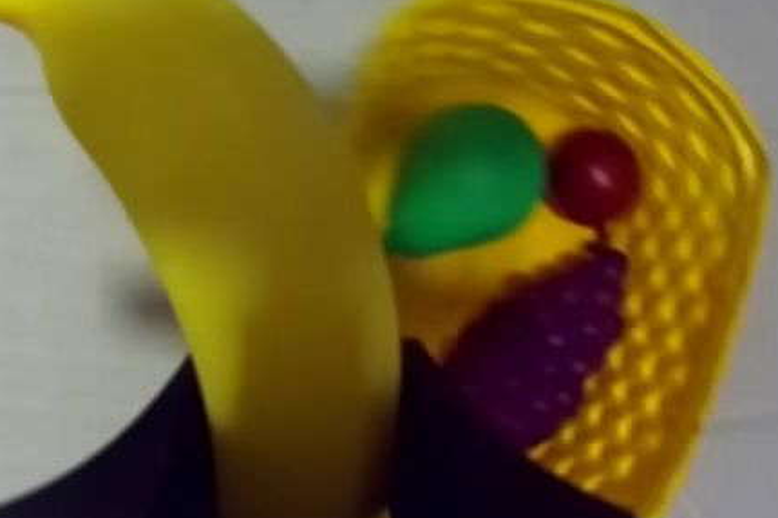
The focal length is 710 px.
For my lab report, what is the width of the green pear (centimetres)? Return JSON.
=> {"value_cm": 6.6}
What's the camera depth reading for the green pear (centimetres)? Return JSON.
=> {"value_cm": 28.2}
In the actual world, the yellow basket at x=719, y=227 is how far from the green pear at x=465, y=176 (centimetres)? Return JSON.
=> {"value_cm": 11.5}
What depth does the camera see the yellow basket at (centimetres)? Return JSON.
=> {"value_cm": 27.1}
